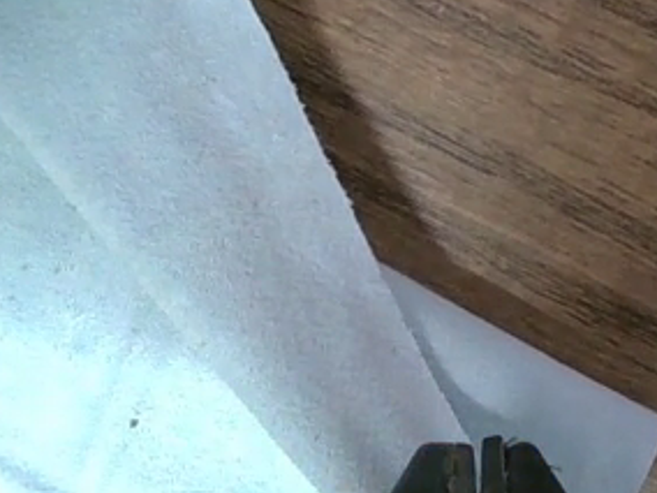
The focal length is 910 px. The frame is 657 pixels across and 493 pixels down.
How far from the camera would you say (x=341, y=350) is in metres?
0.114

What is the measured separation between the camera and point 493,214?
4.45 inches

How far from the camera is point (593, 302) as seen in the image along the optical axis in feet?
0.366

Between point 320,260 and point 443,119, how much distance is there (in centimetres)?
2.3

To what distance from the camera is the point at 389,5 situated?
0.111 m

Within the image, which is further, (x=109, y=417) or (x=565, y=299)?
(x=109, y=417)

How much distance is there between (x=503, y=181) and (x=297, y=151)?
0.026 m

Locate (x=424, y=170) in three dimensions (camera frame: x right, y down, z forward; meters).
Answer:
(0.012, -0.010, 0.114)

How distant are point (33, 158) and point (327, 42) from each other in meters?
0.044

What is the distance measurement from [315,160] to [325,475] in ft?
0.131

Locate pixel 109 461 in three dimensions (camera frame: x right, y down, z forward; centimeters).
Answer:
(-3.1, 3.0, 13.7)

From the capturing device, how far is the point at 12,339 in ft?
0.450

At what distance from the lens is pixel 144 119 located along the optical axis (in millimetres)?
116

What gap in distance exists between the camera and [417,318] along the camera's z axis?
116mm

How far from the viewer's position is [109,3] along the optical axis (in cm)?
11.3

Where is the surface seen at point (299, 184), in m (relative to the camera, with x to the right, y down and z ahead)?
(-0.003, -0.008, 0.114)

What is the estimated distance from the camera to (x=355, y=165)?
0.117 metres

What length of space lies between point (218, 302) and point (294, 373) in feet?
0.044

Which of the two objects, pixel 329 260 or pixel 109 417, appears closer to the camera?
pixel 329 260

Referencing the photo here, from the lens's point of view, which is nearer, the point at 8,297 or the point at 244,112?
the point at 244,112

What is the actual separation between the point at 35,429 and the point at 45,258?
2.6cm
